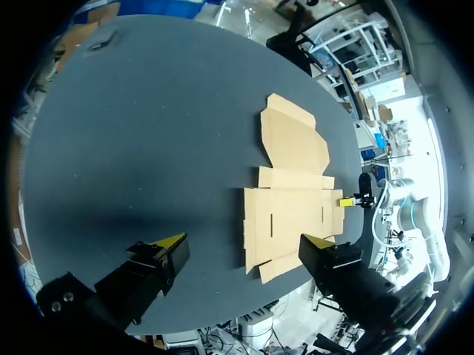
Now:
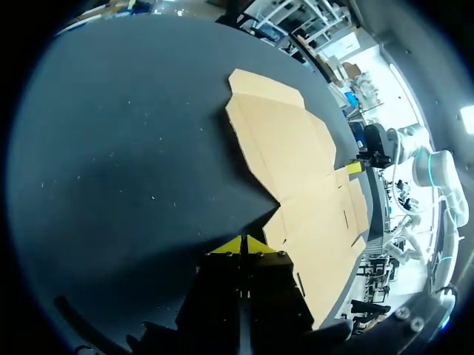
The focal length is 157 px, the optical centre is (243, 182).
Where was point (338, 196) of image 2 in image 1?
[321, 194]
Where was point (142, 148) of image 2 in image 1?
[221, 116]
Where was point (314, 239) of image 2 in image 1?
[290, 203]
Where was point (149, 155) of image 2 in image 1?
[223, 120]
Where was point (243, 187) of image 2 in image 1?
[257, 150]
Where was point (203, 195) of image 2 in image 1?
[239, 144]
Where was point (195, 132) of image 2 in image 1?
[244, 119]
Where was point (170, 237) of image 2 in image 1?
[220, 153]
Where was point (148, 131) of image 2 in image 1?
[224, 110]
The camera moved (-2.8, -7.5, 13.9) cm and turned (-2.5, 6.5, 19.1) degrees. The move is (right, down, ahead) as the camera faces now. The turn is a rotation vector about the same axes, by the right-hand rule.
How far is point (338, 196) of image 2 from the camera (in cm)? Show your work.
Match in image 1: (321, 194)
Lens distortion: too large to triangulate
Estimated depth: about 27.0 cm
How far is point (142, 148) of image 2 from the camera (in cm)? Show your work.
Match in image 1: (221, 116)
Lens distortion: too large to triangulate
Estimated depth: about 9.5 cm
